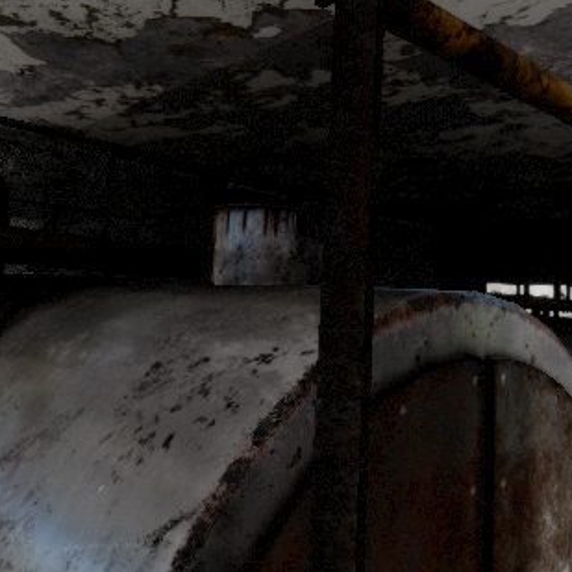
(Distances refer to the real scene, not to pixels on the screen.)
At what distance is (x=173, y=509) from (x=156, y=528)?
0.22 ft

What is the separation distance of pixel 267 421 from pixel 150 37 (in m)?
6.61

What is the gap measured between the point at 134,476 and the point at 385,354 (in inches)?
39.1

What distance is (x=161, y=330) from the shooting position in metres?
2.80

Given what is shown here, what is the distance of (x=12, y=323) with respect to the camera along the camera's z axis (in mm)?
3894

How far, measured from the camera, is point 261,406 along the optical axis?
1.97 meters

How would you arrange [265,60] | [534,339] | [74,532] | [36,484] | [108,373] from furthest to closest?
[265,60]
[534,339]
[108,373]
[36,484]
[74,532]

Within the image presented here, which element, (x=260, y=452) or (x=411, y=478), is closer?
(x=260, y=452)

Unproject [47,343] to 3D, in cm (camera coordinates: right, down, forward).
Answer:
(-137, 32, 327)

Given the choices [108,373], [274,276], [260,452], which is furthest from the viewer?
[274,276]

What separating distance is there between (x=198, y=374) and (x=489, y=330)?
133cm

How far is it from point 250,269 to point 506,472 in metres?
1.56

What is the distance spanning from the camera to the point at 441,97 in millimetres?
9154

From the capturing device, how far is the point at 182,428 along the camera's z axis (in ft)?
6.74

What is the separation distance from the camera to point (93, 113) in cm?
1047

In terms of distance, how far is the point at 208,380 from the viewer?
2.23 m

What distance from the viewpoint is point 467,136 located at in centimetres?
1117

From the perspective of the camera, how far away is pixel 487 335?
280cm

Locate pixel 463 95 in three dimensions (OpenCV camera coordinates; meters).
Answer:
(2.58, -2.90, 9.06)

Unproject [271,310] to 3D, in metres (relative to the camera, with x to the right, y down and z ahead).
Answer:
(-0.08, 0.09, 2.65)

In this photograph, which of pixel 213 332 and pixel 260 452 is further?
pixel 213 332

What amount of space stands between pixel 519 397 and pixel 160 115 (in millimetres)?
9052

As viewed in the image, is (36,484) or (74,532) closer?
(74,532)
